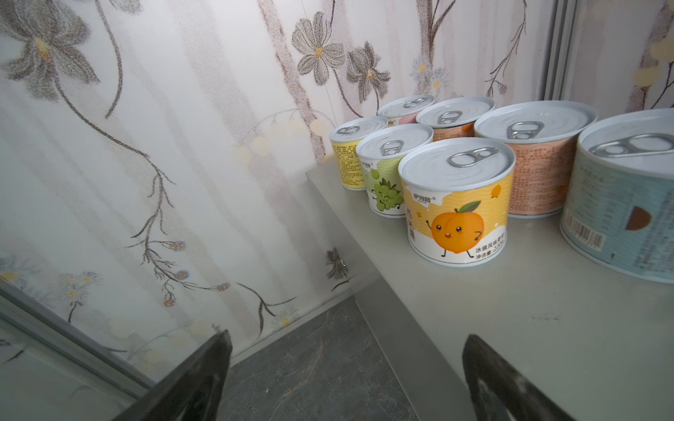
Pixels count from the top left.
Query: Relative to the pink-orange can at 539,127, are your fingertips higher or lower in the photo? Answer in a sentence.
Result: The fingertips are lower in the photo.
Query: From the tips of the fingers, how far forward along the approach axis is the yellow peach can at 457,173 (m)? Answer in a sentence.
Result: Counting only the direction the gripper points, the yellow peach can at 457,173 is ahead of the jaw tips by 0.088 m.
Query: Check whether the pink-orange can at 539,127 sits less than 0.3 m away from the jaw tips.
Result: yes
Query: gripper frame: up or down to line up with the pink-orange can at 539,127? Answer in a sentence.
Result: In the tool frame, pointing straight at the pink-orange can at 539,127 requires the gripper to move up.
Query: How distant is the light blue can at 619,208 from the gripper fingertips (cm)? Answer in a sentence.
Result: Distance from the claw tips to the light blue can at 619,208 is estimated at 16.0 cm.
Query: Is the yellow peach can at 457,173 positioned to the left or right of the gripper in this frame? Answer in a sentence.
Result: To grasp the yellow peach can at 457,173, the jaws have to slide right.
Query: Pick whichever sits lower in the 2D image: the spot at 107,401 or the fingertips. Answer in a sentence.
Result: The spot at 107,401 is lower in the 2D image.
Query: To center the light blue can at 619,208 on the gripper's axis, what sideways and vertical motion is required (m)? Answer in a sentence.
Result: The in-plane displacement from the gripper axis to the light blue can at 619,208 amounts to 0.149 m right and 0.031 m up.
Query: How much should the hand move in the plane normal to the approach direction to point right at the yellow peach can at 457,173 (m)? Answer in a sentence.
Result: The in-plane displacement from the gripper axis to the yellow peach can at 457,173 amounts to 0.077 m right and 0.036 m up.
